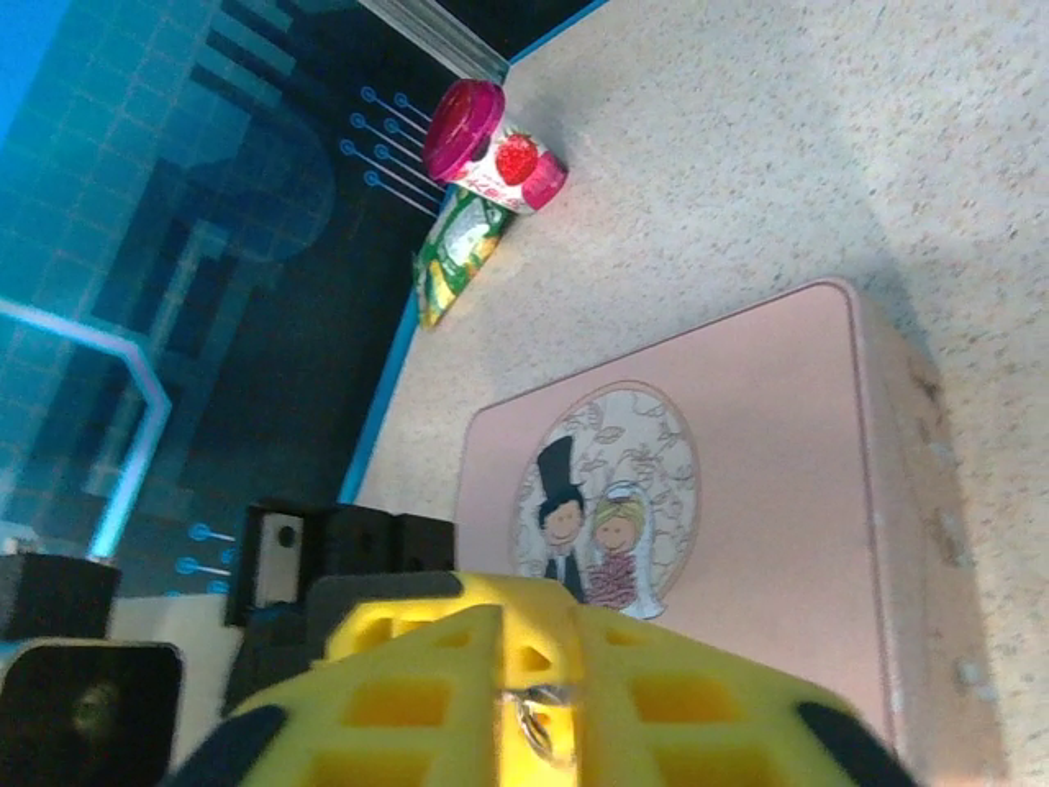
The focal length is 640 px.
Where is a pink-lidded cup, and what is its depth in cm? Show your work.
Position in the image: (479, 151)
Opposite edges: (434, 119), (566, 172)
Size in pixels = √((566 - 434)² + (172 - 119)²) = 142 px
Actual size ≈ 12.7 cm
Depth = focal length × actual size / size in pixels = 640 × 12.7 / 142 = 57.2 cm
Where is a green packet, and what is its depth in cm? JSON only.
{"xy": [464, 236], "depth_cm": 64.5}
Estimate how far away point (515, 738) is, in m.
0.12
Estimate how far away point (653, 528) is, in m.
0.26
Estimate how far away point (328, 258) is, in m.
0.75
